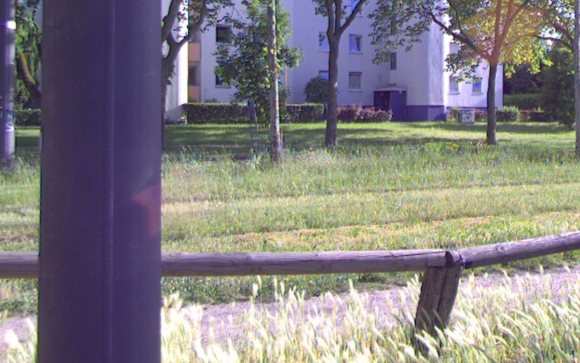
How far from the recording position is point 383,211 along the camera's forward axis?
889 cm

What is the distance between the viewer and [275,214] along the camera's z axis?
8396 millimetres

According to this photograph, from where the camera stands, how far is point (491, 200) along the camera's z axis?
9.71 m

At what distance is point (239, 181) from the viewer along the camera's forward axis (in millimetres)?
11885

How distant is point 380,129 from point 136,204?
88.2ft

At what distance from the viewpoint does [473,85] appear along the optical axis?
58.4 metres

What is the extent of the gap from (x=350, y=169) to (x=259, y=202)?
14.1ft

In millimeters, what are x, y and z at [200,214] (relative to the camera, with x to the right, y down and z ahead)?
(-994, 351, 8147)

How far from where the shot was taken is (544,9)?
116 ft

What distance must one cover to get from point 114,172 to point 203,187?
142 centimetres

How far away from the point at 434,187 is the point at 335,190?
1.59m

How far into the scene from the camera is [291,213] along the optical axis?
28.3 feet

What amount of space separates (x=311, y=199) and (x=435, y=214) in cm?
164

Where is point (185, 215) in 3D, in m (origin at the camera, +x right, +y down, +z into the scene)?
(-1.16, 0.36, 8.24)

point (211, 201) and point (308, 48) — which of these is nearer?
point (211, 201)

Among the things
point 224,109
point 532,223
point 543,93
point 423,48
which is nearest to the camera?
point 532,223

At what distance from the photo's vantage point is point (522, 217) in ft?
27.2

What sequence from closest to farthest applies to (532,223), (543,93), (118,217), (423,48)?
1. (532,223)
2. (118,217)
3. (543,93)
4. (423,48)

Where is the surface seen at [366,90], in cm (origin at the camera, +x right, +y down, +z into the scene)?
(598, -673, 5292)

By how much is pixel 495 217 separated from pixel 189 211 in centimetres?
368

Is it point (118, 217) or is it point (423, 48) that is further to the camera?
point (423, 48)

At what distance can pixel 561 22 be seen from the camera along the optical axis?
3487 cm

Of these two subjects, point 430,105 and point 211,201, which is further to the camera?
point 430,105
